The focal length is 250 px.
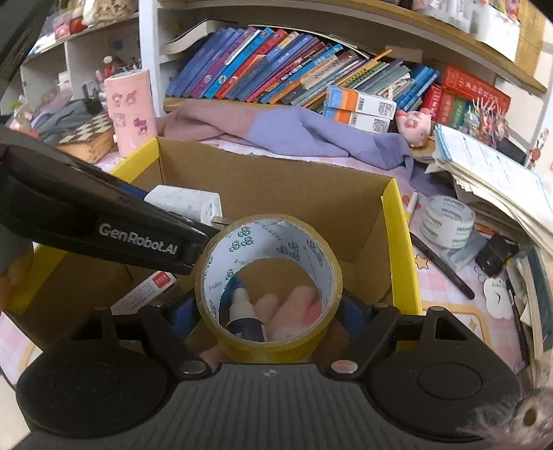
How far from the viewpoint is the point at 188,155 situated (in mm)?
244

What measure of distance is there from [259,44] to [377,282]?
0.56 meters

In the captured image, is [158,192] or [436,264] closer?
[158,192]

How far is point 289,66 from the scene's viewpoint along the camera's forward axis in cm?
49.8

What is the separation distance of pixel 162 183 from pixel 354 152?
1.213 ft

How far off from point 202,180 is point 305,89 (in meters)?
0.42

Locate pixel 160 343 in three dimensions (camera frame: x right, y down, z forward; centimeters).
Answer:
(-3.1, 3.2, 6.5)

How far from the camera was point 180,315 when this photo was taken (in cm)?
9.9

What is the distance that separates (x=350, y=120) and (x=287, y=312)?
0.45 m

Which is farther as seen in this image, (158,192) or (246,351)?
(158,192)

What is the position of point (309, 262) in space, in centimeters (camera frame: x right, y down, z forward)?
(2.4, 1.8, 14.3)

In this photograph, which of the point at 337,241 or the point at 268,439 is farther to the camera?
the point at 337,241

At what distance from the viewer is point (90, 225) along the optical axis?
62 millimetres

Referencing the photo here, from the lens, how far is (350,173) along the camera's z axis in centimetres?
21.7

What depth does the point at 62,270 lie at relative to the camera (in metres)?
0.15

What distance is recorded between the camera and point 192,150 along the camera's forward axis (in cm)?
23.9

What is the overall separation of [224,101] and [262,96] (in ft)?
0.32

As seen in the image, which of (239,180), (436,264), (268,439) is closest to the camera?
(268,439)

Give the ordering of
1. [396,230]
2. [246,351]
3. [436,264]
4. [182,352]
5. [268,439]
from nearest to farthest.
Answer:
[268,439] → [182,352] → [246,351] → [396,230] → [436,264]

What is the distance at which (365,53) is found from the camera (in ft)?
1.45

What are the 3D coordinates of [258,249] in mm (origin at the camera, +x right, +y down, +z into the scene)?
(-5, 11, 151)

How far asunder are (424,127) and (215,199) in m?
0.48

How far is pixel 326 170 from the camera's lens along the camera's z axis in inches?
8.74
